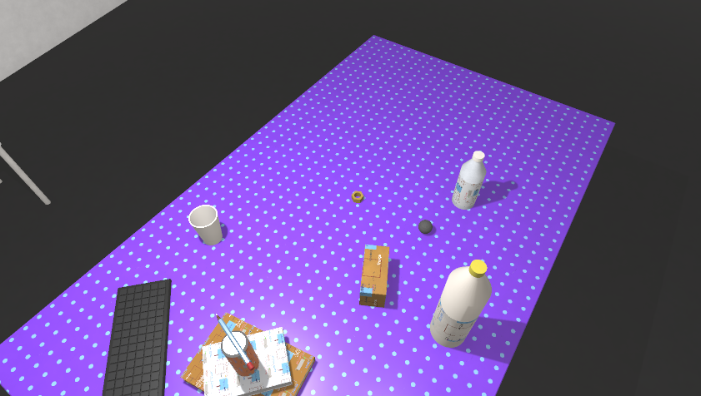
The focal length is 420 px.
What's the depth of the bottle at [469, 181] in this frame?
1159 mm
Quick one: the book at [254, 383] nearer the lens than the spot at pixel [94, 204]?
Yep
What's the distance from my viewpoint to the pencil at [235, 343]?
810 mm
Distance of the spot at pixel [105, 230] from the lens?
2235 mm
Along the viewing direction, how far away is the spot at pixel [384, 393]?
936 mm
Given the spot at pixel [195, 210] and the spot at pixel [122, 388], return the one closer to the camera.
The spot at pixel [122, 388]
